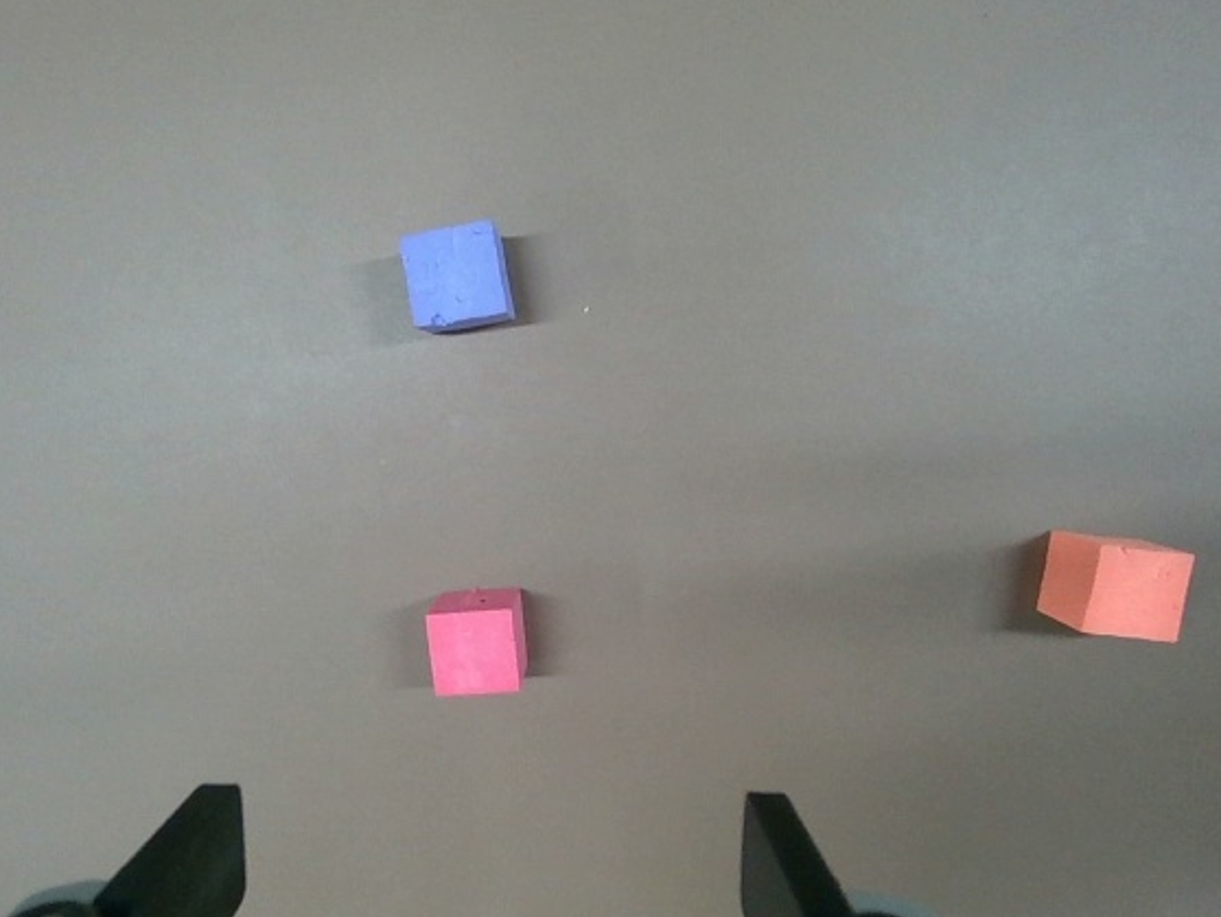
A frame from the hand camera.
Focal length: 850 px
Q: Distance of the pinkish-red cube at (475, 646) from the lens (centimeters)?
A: Looks like 57.3 cm.
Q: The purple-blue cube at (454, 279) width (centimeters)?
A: Something like 6.7 cm.
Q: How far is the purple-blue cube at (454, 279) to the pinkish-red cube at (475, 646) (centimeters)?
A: It's about 24.1 cm.
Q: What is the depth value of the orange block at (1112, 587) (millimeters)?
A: About 546 mm from the camera.
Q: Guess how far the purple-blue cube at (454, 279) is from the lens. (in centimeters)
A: Looks like 53.9 cm.
